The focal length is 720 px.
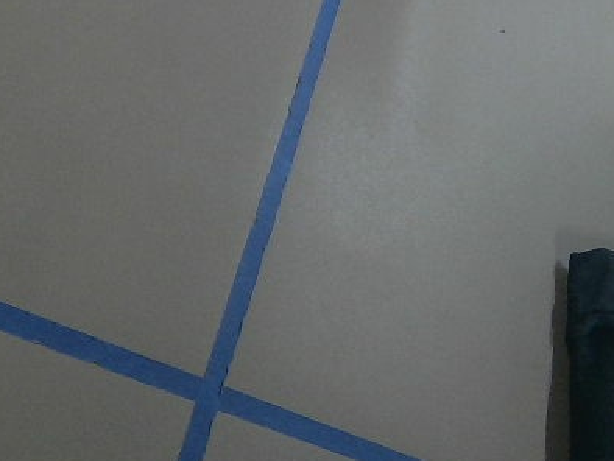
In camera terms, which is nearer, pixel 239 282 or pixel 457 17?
pixel 239 282

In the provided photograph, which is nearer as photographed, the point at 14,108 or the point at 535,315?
the point at 14,108

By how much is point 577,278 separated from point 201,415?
9.40 inches

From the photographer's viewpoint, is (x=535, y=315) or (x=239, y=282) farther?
(x=535, y=315)

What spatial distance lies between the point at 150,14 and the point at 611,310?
0.297 metres

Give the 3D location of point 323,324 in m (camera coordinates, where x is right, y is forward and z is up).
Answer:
(0.008, 0.338, -0.043)

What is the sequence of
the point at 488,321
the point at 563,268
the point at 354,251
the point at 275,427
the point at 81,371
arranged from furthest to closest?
the point at 563,268, the point at 488,321, the point at 354,251, the point at 275,427, the point at 81,371

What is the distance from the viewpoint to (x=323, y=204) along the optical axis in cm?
35.8

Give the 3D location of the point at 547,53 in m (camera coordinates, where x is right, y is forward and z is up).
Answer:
(0.163, 0.484, 0.120)

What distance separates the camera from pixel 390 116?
398mm

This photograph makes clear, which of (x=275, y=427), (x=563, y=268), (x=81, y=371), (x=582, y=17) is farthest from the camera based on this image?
(x=582, y=17)

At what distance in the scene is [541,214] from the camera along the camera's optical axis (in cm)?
43.4

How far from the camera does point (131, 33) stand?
0.334 m

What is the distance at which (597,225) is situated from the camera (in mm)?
456

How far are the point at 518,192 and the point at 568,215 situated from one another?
0.041 meters

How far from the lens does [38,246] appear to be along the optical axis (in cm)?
28.6

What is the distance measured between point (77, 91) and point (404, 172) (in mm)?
173

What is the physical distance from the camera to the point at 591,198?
1.513 feet

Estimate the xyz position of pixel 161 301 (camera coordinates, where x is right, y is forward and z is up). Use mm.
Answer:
(-61, 304, -29)

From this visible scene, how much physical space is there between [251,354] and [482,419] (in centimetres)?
12.9

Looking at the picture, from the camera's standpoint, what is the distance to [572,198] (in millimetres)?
452

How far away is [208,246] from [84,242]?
5.3cm

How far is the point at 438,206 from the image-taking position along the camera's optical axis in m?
0.395
